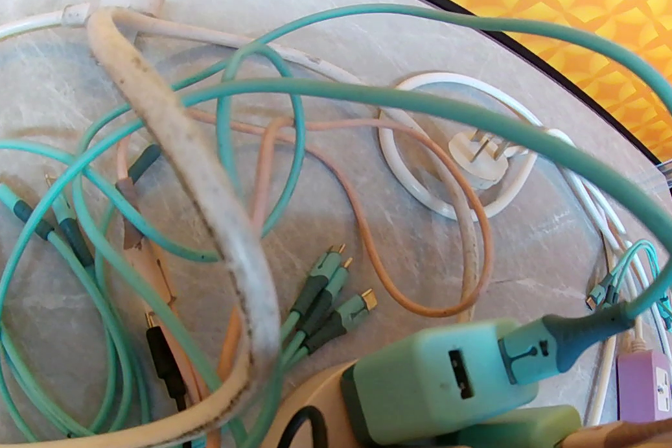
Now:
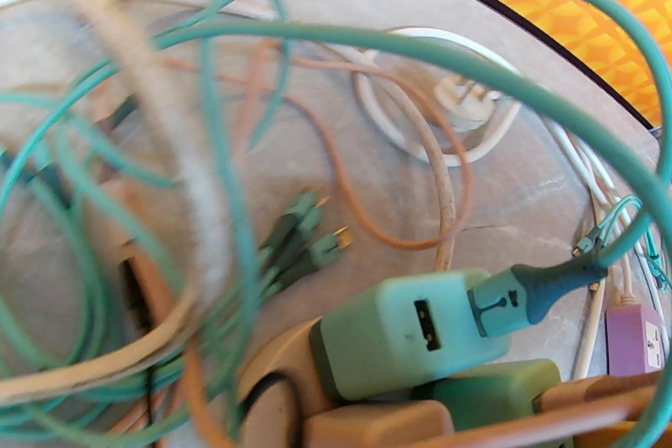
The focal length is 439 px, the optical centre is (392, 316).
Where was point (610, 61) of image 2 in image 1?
[620, 99]
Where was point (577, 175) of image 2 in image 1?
[590, 221]
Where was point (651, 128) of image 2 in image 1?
[658, 163]
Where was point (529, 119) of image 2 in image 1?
[545, 167]
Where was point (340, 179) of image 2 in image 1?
[364, 237]
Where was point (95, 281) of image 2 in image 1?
[121, 345]
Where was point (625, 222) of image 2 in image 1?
[637, 267]
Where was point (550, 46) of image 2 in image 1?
[562, 84]
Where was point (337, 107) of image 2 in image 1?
[361, 160]
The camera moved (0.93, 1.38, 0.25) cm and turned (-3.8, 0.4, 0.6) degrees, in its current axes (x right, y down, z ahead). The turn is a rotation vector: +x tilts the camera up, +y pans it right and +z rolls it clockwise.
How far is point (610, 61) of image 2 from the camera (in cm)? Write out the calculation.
In image 1: (620, 99)
Lens distortion: too large to triangulate
Depth ~ 42.4 cm
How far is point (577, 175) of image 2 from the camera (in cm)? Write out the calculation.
In image 1: (590, 221)
Lens distortion: too large to triangulate
Depth ~ 32.3 cm
